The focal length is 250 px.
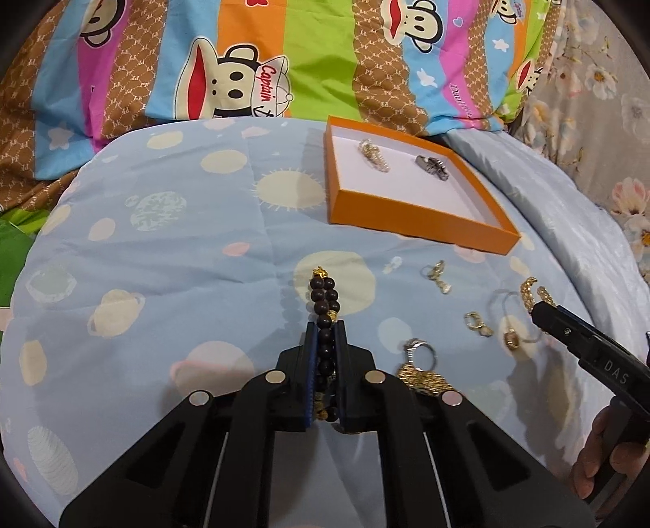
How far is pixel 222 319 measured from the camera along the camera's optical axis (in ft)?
0.426

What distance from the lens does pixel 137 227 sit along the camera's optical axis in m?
0.154

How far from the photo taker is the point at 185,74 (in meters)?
0.288

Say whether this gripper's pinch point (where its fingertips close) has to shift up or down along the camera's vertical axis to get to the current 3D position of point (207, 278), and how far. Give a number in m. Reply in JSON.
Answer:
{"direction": "up", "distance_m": 0.025}

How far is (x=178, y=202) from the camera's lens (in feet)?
0.590

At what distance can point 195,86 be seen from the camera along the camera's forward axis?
11.98 inches

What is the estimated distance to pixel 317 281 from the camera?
140mm

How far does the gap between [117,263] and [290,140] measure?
0.796ft

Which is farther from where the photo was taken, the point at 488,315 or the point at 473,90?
the point at 473,90

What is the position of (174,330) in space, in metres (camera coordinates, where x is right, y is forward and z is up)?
(-0.084, 0.118, -0.037)

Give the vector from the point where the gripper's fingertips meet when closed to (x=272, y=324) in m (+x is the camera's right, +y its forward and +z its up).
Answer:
(-0.029, 0.004, 0.001)

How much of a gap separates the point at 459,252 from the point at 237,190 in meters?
0.211

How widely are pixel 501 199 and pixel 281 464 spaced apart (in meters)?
0.463

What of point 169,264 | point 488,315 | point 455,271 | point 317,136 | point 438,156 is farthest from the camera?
point 438,156

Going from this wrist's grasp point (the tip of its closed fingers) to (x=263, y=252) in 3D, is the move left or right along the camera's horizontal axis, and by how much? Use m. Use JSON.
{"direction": "left", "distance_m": 0.041}

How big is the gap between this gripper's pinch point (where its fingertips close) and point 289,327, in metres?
0.020

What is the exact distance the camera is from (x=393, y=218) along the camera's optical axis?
193mm

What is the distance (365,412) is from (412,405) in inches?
0.58

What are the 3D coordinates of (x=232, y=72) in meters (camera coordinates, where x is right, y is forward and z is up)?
(-0.156, 0.309, 0.325)

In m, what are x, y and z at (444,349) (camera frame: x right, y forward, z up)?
(0.079, 0.144, -0.056)

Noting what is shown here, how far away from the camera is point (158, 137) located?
0.824ft

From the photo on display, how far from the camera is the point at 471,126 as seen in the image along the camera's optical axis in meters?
0.495

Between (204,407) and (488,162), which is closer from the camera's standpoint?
(204,407)

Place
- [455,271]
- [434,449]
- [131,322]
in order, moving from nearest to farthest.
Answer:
[434,449] → [131,322] → [455,271]

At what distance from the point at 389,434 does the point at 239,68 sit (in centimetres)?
49.0

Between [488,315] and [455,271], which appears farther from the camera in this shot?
[455,271]

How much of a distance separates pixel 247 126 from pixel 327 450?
360 mm
